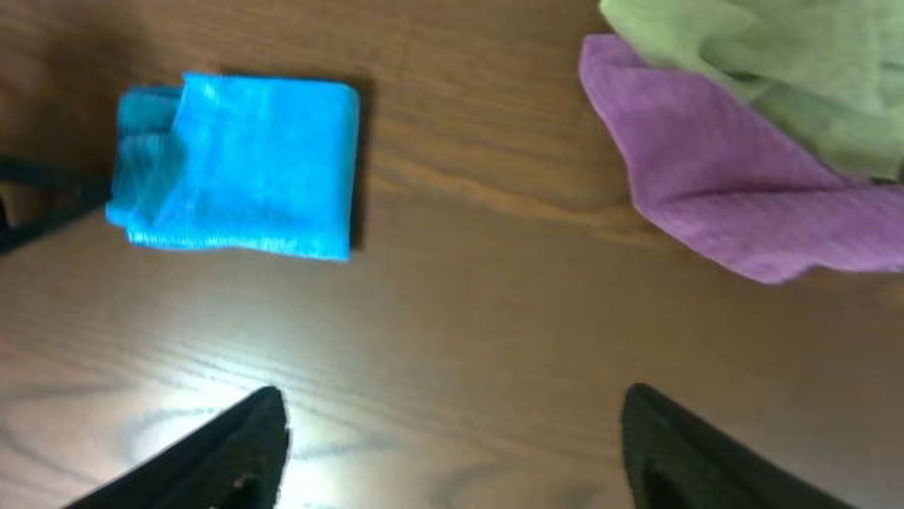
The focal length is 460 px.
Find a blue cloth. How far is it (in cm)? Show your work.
Location: (233, 178)
Edges: (119, 156), (352, 172)
Span in the image = √((352 − 119)² + (172 − 156)²) = 234 px
Actual span ≈ 15.3 cm
Depth = focal length × actual span / span in the image = 460 × 15.3 / 234 = 30.1 cm
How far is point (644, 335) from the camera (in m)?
0.343
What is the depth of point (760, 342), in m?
0.345
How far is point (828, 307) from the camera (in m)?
0.347
